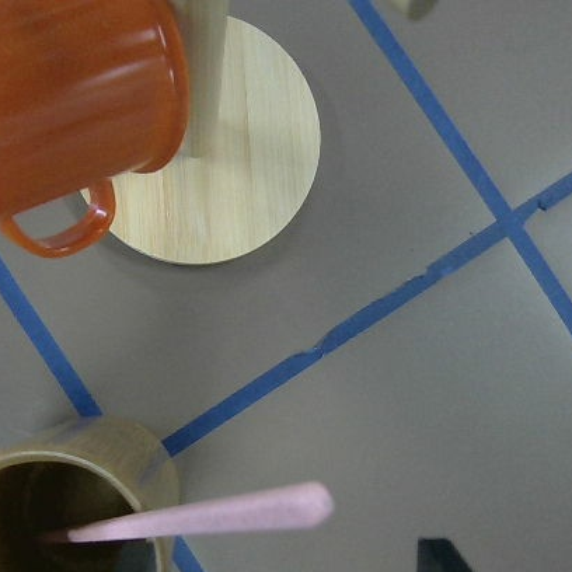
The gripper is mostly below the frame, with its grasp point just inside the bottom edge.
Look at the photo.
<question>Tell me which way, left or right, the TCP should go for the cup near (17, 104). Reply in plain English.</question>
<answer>With respect to the fingers, the cup near (17, 104) is located on the left.</answer>
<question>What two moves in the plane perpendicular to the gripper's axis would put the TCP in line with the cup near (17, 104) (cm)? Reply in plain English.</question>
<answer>In the tool frame, pointing the fingers straight at the cup near (17, 104) calls for a shift of 6.9 centimetres left and 11.6 centimetres up.</answer>
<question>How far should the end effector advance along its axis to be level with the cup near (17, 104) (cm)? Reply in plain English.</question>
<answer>For the fingertips to be even with the cup near (17, 104), the arm must advance 2.2 centimetres.</answer>
